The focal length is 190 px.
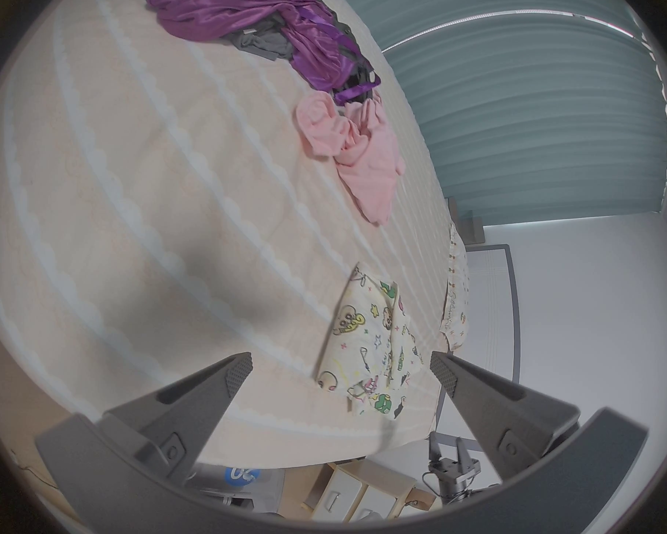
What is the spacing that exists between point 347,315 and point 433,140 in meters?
1.520

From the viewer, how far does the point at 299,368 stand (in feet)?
0.725

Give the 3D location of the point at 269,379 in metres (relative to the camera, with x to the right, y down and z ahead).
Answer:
(-0.071, 0.125, 0.188)

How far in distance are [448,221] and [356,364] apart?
1252 millimetres

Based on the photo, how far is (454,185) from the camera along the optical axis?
1.371m

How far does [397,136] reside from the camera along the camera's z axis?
0.554 metres

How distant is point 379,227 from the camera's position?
1.290ft

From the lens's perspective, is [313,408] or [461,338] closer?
[313,408]

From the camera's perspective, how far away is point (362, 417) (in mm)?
316

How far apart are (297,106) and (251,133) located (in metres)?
0.089

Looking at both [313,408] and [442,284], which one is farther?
[442,284]

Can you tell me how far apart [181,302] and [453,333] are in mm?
1104

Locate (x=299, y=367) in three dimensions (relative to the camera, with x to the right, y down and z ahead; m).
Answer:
(-0.043, 0.126, 0.221)

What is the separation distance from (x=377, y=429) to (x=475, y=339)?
1032 millimetres

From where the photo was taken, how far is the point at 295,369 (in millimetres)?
215

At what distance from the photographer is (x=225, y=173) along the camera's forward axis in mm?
166

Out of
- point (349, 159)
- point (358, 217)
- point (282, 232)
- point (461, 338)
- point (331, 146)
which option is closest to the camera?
point (282, 232)

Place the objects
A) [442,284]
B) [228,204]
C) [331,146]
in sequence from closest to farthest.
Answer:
[228,204]
[331,146]
[442,284]

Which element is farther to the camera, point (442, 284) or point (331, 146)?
point (442, 284)

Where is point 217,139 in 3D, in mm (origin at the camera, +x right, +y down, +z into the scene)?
(-121, -131, 156)

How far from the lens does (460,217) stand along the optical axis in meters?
1.604

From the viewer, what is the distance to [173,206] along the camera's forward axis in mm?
130

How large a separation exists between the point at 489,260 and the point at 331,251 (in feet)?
5.166
